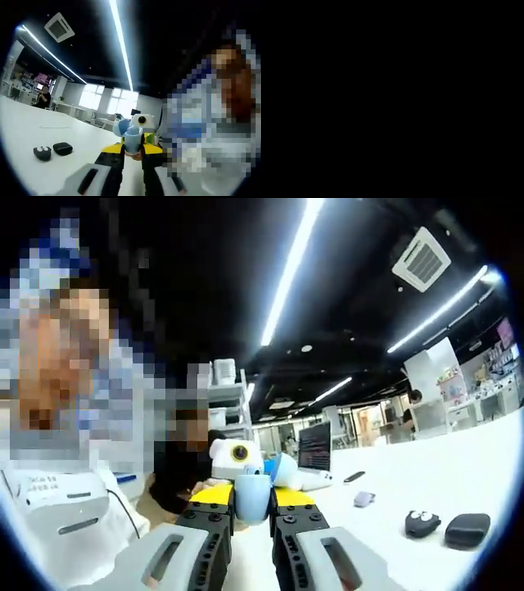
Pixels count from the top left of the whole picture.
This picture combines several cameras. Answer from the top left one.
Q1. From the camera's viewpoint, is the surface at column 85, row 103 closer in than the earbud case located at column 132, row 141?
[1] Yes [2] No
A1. [2] No

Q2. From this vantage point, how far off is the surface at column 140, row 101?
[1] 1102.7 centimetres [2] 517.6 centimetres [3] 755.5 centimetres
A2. [2] 517.6 centimetres

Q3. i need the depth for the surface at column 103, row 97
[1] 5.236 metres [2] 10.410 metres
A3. [1] 5.236 metres

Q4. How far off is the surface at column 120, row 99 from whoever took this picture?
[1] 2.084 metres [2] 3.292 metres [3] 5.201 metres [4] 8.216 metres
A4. [3] 5.201 metres

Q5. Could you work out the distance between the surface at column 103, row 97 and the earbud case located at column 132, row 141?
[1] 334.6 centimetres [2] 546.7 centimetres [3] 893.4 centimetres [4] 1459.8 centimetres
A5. [2] 546.7 centimetres

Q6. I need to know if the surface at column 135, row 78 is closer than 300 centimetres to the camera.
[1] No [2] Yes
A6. [1] No

